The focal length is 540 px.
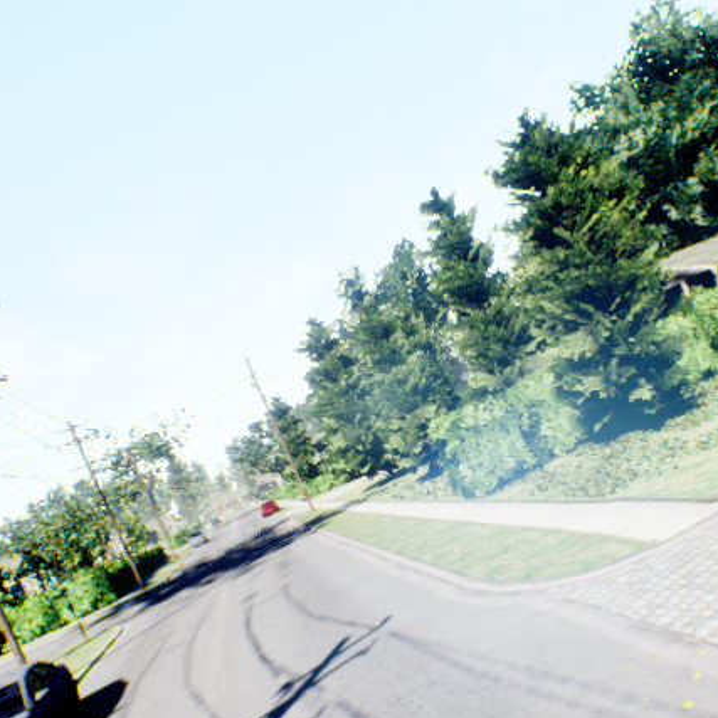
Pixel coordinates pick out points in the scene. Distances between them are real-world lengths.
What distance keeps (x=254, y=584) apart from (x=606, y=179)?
866 inches

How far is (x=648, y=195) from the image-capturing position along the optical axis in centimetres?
6062

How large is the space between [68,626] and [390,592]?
105 ft

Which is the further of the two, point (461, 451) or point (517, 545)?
point (461, 451)

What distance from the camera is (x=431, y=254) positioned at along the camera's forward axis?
84.1ft

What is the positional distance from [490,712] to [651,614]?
6.72 ft

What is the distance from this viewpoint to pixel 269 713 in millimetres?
7303

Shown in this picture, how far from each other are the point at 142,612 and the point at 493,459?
18907 millimetres

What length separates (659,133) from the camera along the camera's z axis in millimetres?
59396

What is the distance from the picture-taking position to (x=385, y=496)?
27980 millimetres

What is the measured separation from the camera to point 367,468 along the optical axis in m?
34.6

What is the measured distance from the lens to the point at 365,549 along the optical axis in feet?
52.6

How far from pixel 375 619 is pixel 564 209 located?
1271cm

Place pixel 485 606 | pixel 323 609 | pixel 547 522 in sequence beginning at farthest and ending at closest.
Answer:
pixel 323 609 → pixel 547 522 → pixel 485 606

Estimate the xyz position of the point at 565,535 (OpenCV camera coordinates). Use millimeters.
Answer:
(3638, 3108, 8723)

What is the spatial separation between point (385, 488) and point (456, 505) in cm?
1655

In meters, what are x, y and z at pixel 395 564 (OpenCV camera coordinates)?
(0.94, 5.09, 12.68)

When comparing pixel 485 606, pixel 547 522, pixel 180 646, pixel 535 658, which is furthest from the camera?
pixel 180 646

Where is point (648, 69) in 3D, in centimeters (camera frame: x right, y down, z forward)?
(3573, -3486, 6688)

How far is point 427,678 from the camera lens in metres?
6.12

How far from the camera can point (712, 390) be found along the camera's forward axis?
1637 cm

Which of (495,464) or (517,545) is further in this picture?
(495,464)

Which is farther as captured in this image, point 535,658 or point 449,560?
point 449,560
